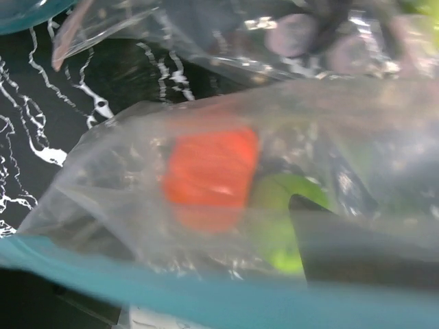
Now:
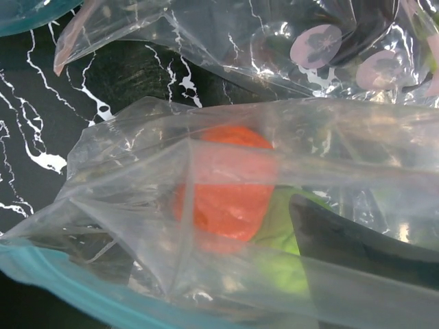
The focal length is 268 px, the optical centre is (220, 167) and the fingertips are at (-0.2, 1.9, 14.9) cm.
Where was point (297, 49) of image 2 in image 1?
[276, 39]
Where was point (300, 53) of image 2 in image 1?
[280, 43]
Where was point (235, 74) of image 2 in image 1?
[223, 66]
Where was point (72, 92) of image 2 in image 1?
[72, 89]
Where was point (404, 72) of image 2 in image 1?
[373, 57]
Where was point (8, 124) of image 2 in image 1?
[13, 121]
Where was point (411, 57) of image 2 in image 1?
[378, 43]
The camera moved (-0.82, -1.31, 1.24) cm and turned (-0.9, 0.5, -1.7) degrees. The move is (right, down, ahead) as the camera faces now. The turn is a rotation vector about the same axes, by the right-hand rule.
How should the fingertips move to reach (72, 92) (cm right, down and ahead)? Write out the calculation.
In image 1: (72, 89)
Lens distortion: small
With the camera's turn undone = (72, 89) rotated by (0.9, -0.5, 1.7) degrees = (71, 80)
Shift in y = 80 - 92 = -12 px
Pixels from centre = 80 - 167 = -87 px
Depth = (focal length · move down - pixels from centre · move ahead) / shift = (268 · (-1.31) - (-87) · 1.24) / (-12) = (-351.08 - (-107.88)) / (-12) = -243.2 / (-12) = 20.3 cm
Right of the camera ≈ -11.4 cm
Down from the camera ≈ -5.7 cm
Offset = (right, down, depth) - fingertips = (-11.4, -5.7, 20.3) - (-0.2, 1.9, 14.9) = (-11.2, -7.6, 5.4) cm
Between the fingers? no
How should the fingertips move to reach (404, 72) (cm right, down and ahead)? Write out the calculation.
In image 1: (373, 57)
Lens distortion: small
With the camera's turn undone = (373, 57) rotated by (0.9, -0.5, 1.7) degrees = (374, 57)
Shift in x = 374 - 404 = -30 px
Pixels from centre = 374 - 220 = 154 px
Depth = (focal length · move right - pixels from centre · move ahead) / shift = (268 · (-0.82) - 154 · 1.24) / (-30) = (-219.76 - 190.96) / (-30) = -410.72 / (-30) = 13.7 cm
Right of the camera = (x - centre x) · depth / focal length = (404 - 220) · 13.7 / 268 = 9.4 cm
Down from the camera = (y - centre y) · depth / focal length = (72 - 167) · 13.7 / 268 = -4.9 cm
Offset = (right, down, depth) - fingertips = (9.4, -4.9, 13.7) - (-0.2, 1.9, 14.9) = (9.6, -6.8, -1.2) cm
Between the fingers? no
